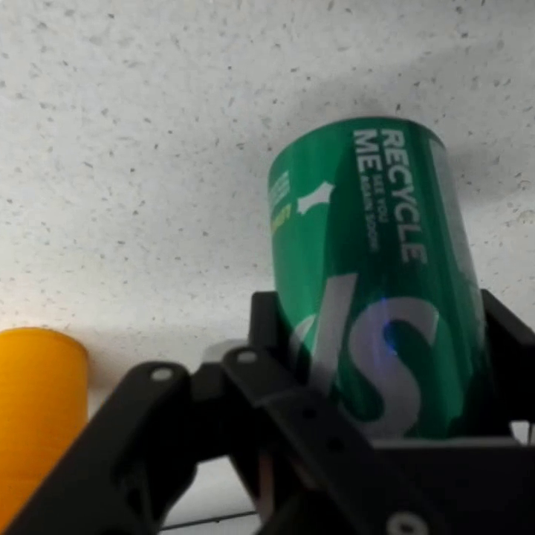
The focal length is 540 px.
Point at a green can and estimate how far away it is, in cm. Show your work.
Position in the image: (374, 270)
Endpoints: (280, 304), (471, 263)
Size in the image = √((471 − 280)² + (304 − 263)²) = 195 px
Real size ≈ 5.2 cm
Depth = focal length × real size / size in the image = 540 × 5.2 / 195 = 14.4 cm
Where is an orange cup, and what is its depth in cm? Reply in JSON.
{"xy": [20, 411], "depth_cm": 25.2}
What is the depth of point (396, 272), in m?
0.13
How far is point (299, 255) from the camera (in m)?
0.14
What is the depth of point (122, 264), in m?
0.26
